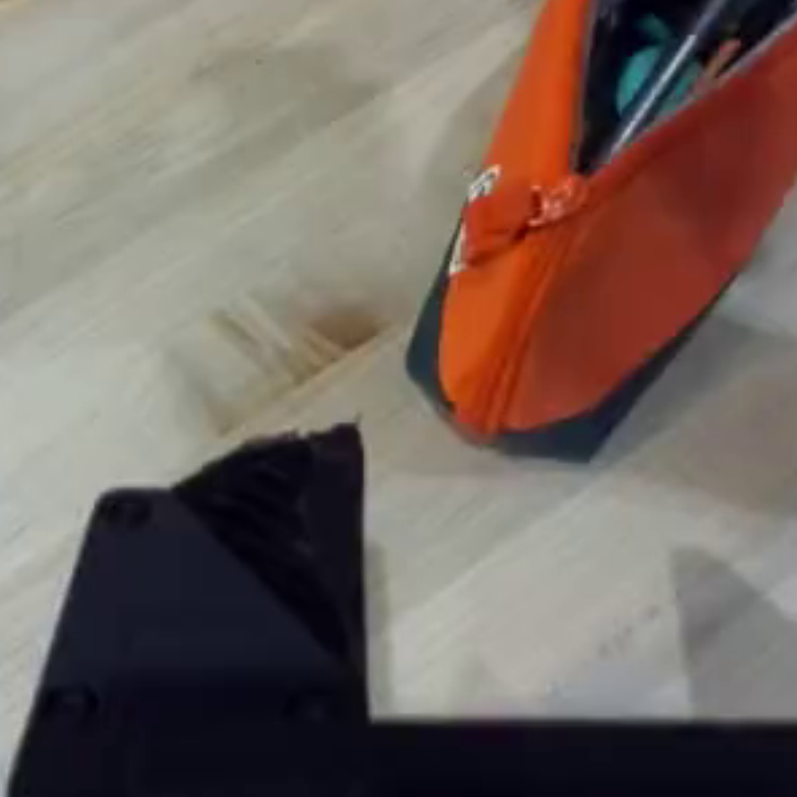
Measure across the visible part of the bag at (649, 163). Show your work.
True span: about 10.3 cm
Endpoints: (507, 99), (772, 219)
Apparent span = sqrt((772 - 507)^2 + (219 - 99)^2) = 291 px
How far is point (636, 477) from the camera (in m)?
0.349
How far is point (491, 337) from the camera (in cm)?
29.9
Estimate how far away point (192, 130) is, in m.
0.412
